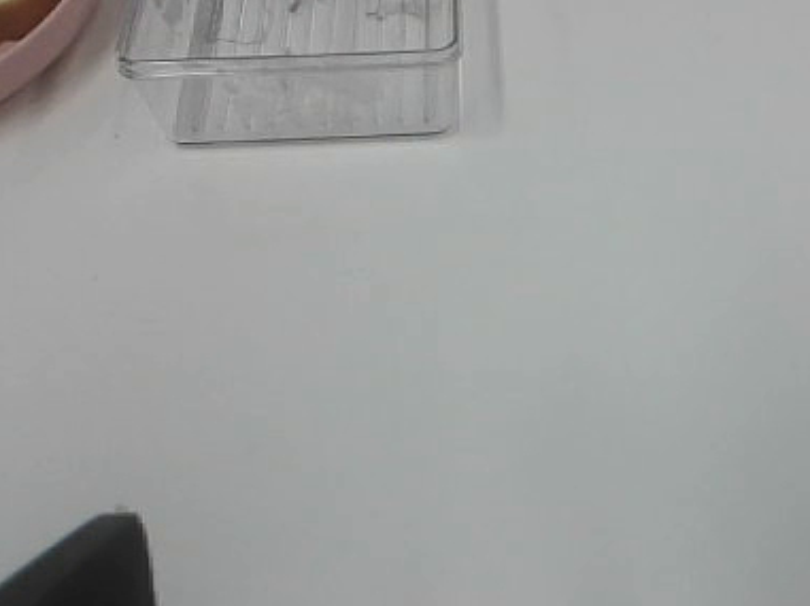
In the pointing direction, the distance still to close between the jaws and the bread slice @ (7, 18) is 15.1in.
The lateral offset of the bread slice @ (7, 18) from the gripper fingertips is 8.3in to the left.
